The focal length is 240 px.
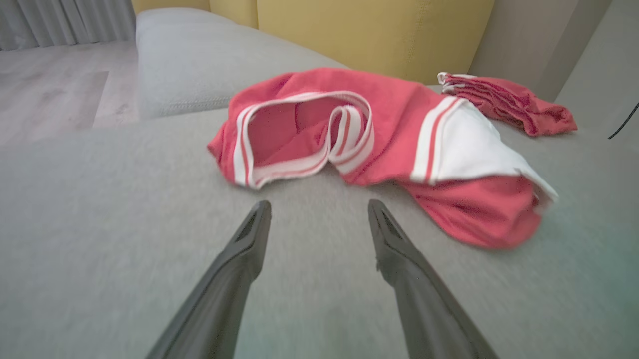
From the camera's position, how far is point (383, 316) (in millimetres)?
128

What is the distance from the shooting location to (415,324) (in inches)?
2.53

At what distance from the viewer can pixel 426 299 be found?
0.062 m

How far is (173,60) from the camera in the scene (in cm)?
59.8

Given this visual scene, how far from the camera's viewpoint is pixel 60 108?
1.170m

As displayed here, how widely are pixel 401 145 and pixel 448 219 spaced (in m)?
0.066

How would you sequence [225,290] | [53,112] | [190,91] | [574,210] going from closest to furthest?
[225,290], [574,210], [190,91], [53,112]

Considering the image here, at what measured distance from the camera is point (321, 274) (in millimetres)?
141

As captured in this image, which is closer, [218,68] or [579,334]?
[579,334]

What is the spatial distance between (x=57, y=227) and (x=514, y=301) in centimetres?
29.1

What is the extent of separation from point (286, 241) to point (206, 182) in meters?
0.086

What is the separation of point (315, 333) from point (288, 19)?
125.4 centimetres

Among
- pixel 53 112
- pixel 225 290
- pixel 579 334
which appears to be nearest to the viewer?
pixel 225 290

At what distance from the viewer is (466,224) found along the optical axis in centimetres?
16.4

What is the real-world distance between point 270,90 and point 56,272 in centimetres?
18.2

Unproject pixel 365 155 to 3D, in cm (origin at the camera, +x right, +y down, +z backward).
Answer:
(3.6, -2.7, -19.2)

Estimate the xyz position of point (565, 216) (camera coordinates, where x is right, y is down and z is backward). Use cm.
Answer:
(21.6, 2.3, -20.6)

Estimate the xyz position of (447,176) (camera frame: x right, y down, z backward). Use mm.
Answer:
(89, -10, -169)

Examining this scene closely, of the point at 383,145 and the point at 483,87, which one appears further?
the point at 483,87

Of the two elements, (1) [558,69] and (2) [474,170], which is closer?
(2) [474,170]

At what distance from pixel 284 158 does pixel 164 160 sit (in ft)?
0.351

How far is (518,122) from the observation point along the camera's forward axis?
1.108ft

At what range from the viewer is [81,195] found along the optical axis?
6.77 inches
